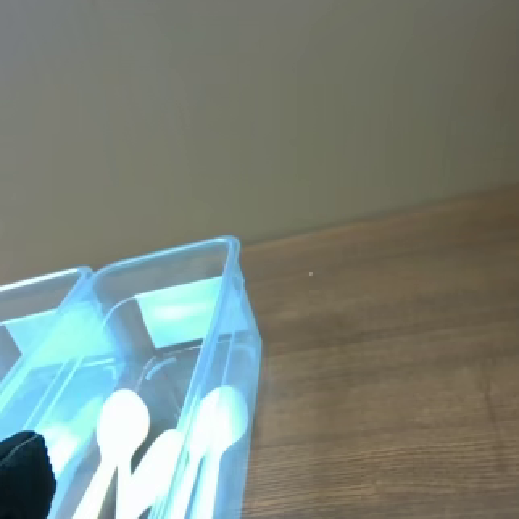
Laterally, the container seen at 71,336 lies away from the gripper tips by 19.6 cm left.
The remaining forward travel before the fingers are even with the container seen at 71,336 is 29.8 cm.
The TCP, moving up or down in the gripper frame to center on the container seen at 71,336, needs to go 16.0 cm down.
